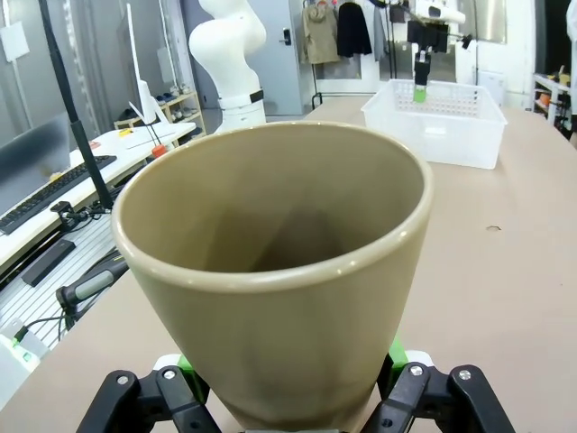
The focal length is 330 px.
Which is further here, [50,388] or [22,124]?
[22,124]

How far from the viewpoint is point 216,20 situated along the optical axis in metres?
0.64

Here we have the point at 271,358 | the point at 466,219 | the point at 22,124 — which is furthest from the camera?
the point at 22,124

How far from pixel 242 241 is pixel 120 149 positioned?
109.0 centimetres

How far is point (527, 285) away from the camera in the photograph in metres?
0.23

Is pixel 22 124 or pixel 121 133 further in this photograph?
pixel 22 124

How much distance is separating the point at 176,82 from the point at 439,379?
3.55 meters

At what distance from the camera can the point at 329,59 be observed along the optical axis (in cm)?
346.5

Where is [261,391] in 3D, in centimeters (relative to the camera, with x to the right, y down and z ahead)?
(-0.7, 4.3, 7.9)

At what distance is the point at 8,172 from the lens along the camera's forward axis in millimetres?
711

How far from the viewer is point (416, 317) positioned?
0.23 m

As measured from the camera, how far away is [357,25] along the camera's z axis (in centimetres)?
311.7

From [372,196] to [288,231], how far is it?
39 mm

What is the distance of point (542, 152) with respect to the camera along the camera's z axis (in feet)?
1.43

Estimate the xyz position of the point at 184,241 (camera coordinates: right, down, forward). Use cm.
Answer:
(-3.6, 0.5, 10.9)

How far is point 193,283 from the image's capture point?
0.06 metres

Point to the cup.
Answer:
[271,299]

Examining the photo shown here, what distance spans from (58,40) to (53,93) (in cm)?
44.5
